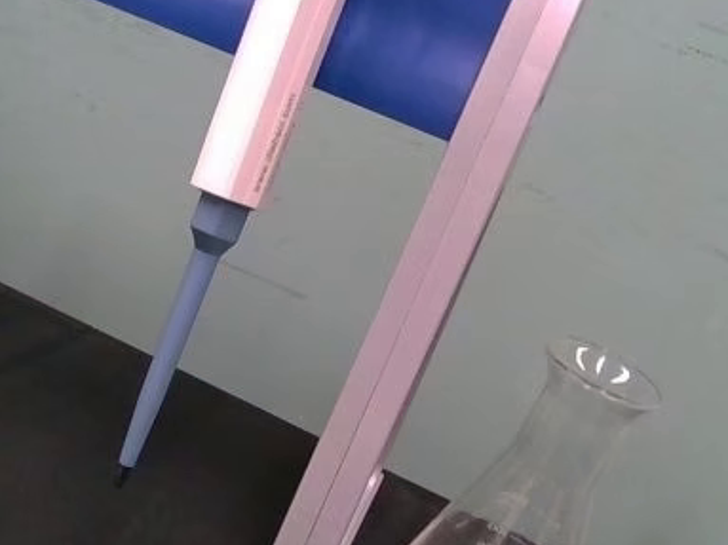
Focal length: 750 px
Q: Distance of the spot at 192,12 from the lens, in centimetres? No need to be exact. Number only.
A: 27
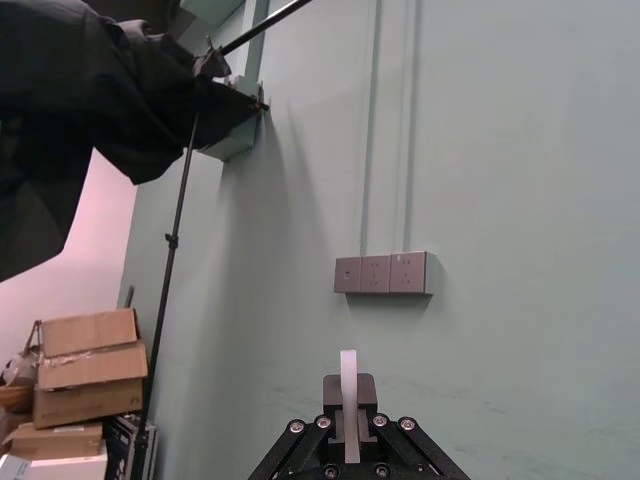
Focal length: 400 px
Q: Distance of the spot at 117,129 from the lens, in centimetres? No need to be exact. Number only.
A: 115
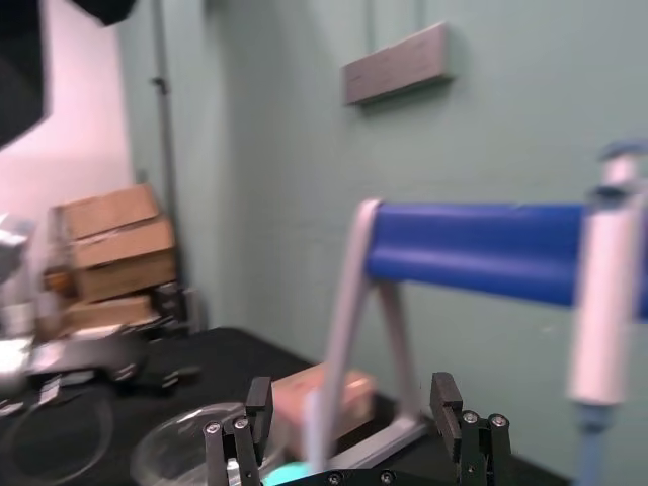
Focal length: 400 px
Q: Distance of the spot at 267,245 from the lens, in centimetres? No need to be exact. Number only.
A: 130
